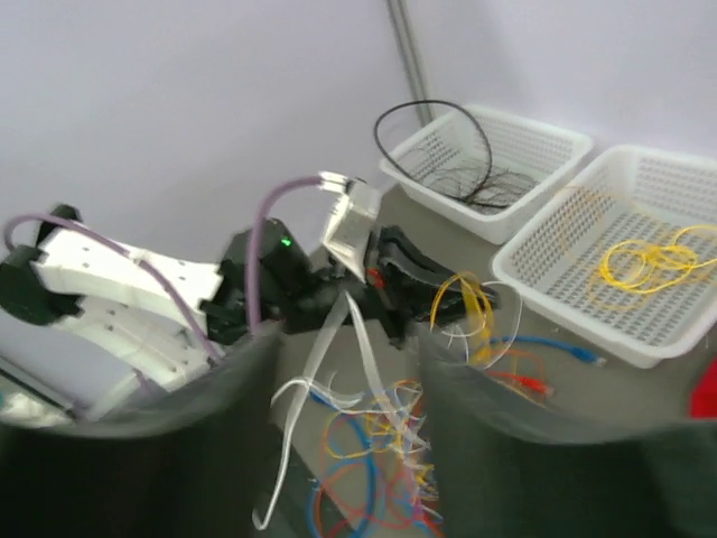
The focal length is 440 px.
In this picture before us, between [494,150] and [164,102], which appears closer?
[164,102]

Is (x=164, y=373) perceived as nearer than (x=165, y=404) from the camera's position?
No

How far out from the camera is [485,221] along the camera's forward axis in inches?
28.18

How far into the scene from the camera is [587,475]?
0.142 ft

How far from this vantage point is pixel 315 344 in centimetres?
79.0

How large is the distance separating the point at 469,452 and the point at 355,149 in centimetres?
100.0

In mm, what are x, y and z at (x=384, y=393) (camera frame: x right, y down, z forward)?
(41, 185, 671)

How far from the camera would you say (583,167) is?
0.78 metres

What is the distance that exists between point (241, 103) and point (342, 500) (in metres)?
0.70

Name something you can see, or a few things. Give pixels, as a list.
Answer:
- flat white cable (314, 356)

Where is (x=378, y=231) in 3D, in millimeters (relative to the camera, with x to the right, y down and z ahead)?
(18, -37, 397)

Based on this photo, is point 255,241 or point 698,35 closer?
point 255,241

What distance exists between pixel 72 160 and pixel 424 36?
731 millimetres

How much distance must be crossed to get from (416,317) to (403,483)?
295 millimetres

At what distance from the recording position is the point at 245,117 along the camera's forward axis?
0.84m

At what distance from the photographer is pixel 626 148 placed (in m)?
0.71

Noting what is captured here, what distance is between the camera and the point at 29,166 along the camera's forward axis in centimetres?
67.8

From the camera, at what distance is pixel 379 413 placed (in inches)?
26.03
